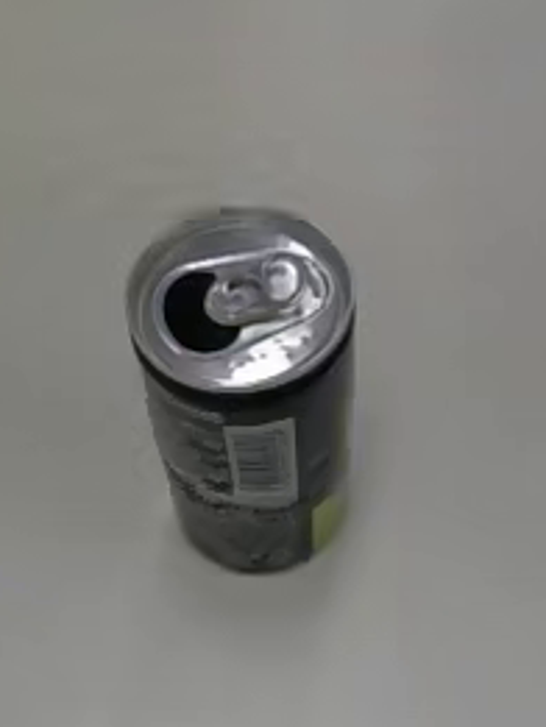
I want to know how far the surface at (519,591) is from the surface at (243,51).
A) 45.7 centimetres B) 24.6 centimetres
B
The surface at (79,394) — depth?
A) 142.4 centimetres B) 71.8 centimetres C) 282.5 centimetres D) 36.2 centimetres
D
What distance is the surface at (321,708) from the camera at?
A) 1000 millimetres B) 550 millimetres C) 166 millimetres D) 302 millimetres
D
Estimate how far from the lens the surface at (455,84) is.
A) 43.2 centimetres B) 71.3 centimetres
A
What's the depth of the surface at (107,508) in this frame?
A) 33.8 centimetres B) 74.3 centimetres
A
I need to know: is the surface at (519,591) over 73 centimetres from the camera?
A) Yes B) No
B
